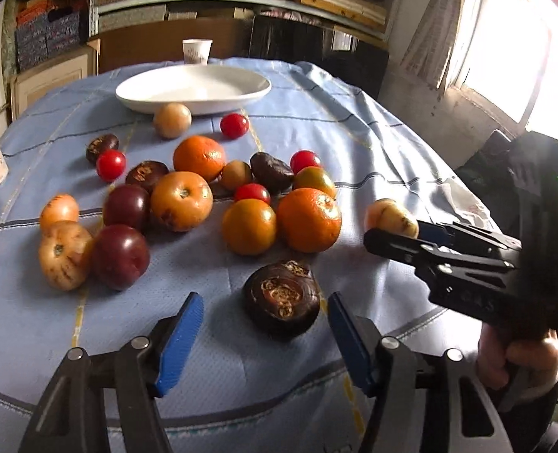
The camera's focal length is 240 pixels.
Tell me if the spot at (390, 226) is farther away than the spot at (355, 65).
nope
Tell me if the spot at (211, 332) is farther away than the spot at (418, 114).
nope
Tell me if the spot at (176, 407) is farther away than the spot at (341, 123).
nope
distance from camera to the spot at (397, 315)? Report lengths in cm.
14.4
What distance is there between the spot at (397, 315) and the spot at (418, 114)? Report lengths in cm.
165.2
Could you work out the distance between the spot at (176, 407) and the spot at (390, 226)? Report lengths in cm.
16.9
